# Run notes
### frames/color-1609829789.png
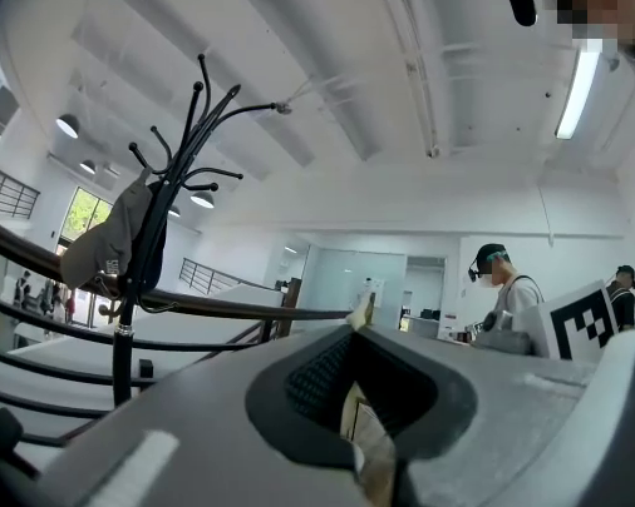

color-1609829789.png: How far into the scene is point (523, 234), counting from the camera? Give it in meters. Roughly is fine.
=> 1.4 meters
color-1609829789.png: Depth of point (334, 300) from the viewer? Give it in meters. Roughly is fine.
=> 4.6 meters
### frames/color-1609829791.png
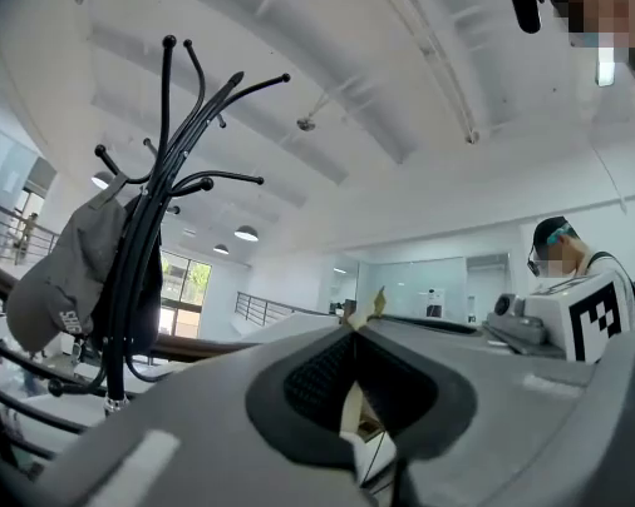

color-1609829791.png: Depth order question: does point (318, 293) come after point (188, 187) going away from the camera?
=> Yes
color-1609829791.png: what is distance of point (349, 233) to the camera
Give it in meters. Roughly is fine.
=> 3.2 meters
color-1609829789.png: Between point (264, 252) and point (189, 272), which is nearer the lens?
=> Point (264, 252)
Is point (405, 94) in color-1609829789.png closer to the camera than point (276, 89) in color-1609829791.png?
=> Yes
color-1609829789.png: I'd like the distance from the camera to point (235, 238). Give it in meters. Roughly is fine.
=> 4.7 meters
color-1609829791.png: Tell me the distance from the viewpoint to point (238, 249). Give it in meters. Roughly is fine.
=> 6.5 meters
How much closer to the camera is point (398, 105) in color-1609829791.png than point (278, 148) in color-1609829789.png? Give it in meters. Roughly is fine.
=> 1.6 meters
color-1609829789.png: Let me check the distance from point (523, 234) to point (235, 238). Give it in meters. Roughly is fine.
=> 5.5 meters
